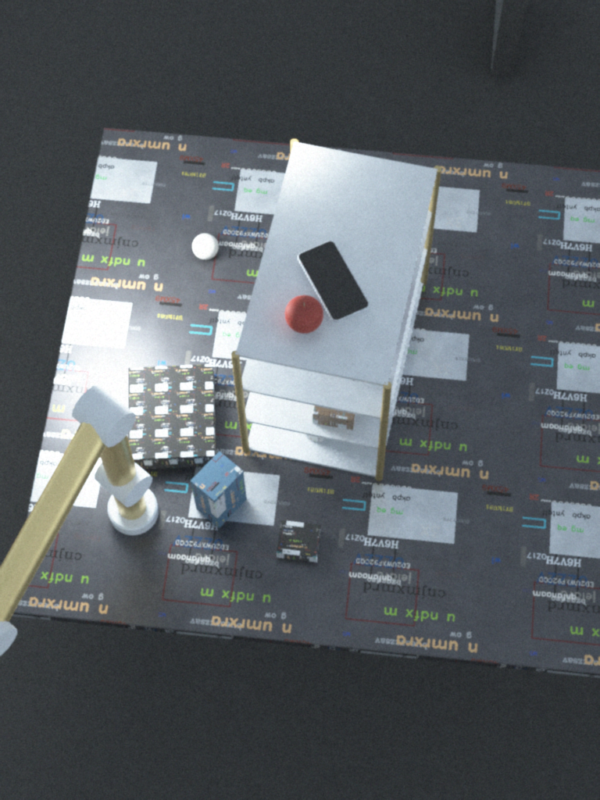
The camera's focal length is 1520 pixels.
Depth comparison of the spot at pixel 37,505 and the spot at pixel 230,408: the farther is the spot at pixel 230,408.
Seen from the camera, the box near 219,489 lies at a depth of 2.94m.
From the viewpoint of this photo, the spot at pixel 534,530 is 3.07m away.
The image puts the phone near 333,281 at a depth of 2.80m.
